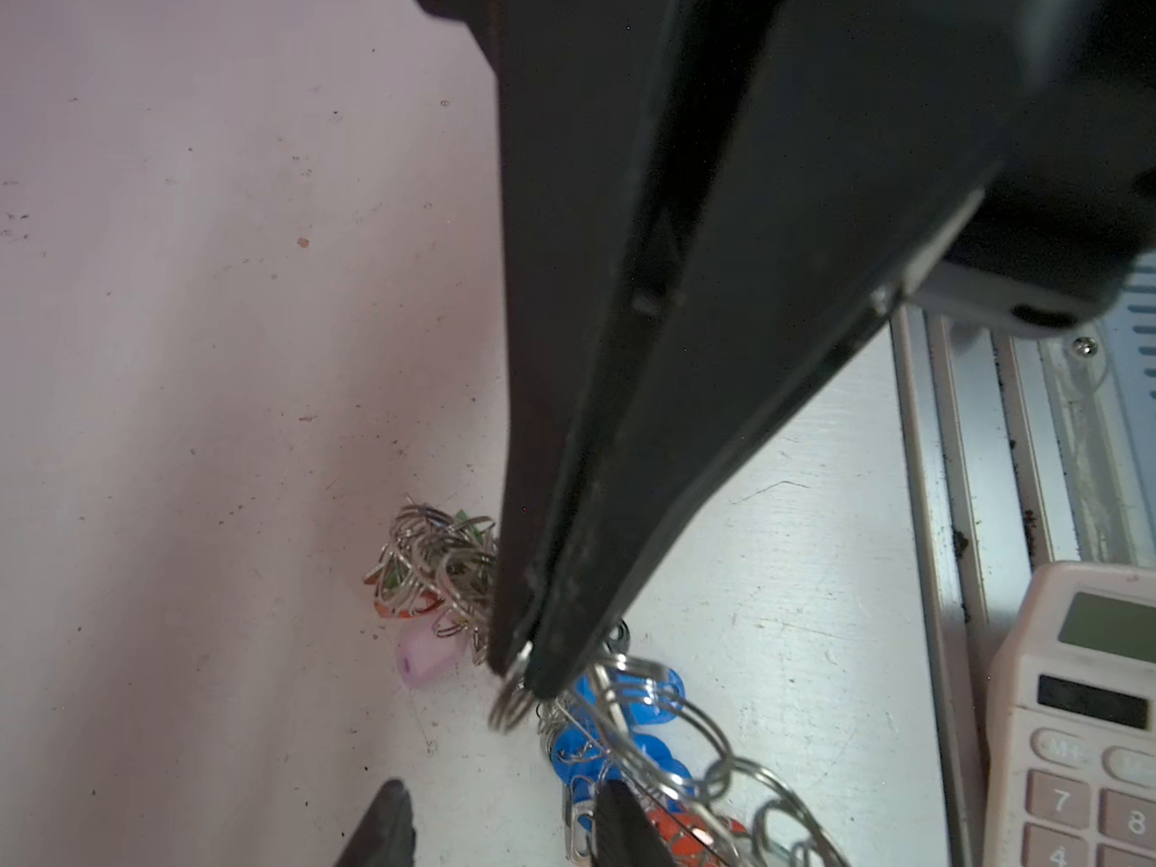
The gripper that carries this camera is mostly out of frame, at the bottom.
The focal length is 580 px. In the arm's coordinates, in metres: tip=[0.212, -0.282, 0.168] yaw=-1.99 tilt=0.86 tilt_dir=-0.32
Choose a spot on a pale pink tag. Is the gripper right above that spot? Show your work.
Pale pink tag: at (427, 665)
Going straight down, the gripper lands at: (541, 775)
Offset right in the image ≈ -0.049 m
Offset up in the image ≈ 0.042 m
Image right, in the arm's axes = (cos(yaw), sin(yaw)) = (cos(-1.99), sin(-1.99)) = (-0.407, -0.913)
Image up, in the arm's axes = (-sin(yaw), cos(yaw)) = (0.913, -0.407)
Move = offset right · image right + offset up · image up = -0.049 · (-0.407, -0.913) + 0.042 · (0.913, -0.407) = (0.058, 0.028) m
New position = tip + move = (0.212, -0.282) + (0.058, 0.028) = (0.270, -0.254) m
Length of the move = √(0.058² + 0.028²) = 0.064 m
Lined up (within 0.02 m)? 0.064 ≥ 0.02, so no
